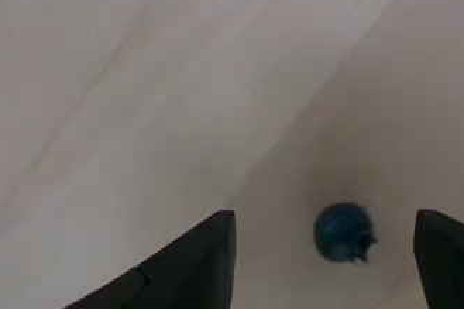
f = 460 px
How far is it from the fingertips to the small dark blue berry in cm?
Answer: roughly 1.0 centimetres
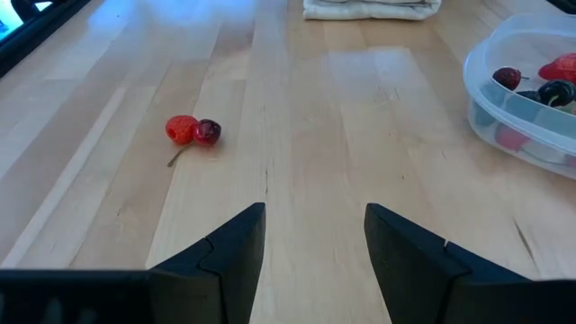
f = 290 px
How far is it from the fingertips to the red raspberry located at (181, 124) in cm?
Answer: roughly 17.2 centimetres
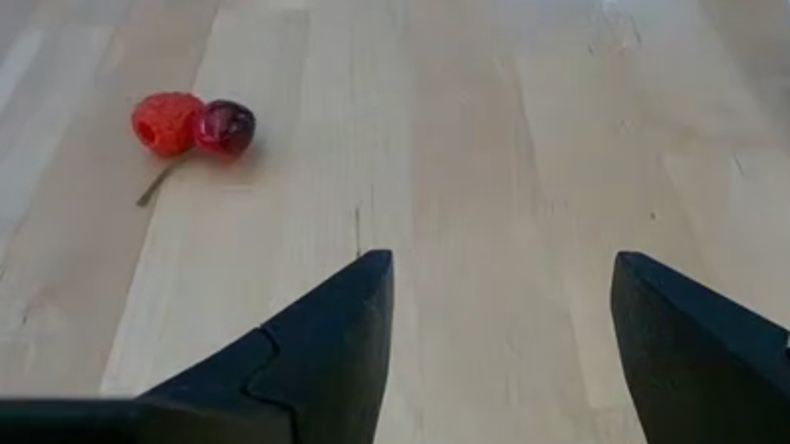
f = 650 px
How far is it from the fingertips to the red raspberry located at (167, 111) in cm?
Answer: roughly 17.7 centimetres
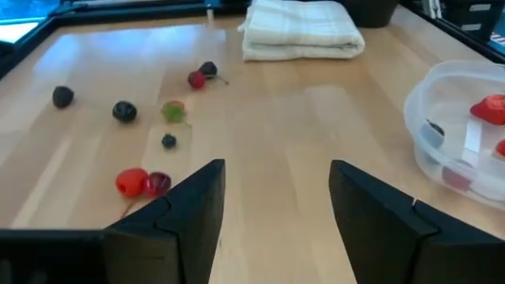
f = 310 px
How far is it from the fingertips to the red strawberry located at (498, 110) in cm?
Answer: roughly 30.5 centimetres
